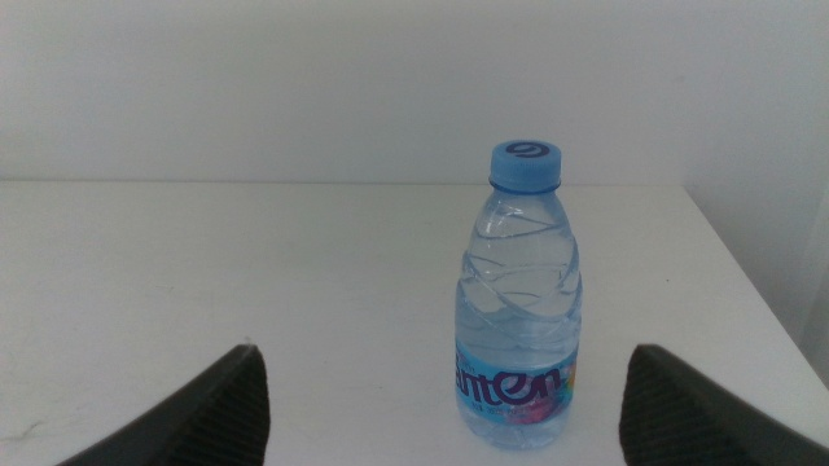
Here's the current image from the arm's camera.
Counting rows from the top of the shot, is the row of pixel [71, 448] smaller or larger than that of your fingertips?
larger
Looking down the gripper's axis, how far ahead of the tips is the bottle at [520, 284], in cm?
about 14.0 cm
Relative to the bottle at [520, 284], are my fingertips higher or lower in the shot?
lower
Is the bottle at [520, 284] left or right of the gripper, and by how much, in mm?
40 mm to the right
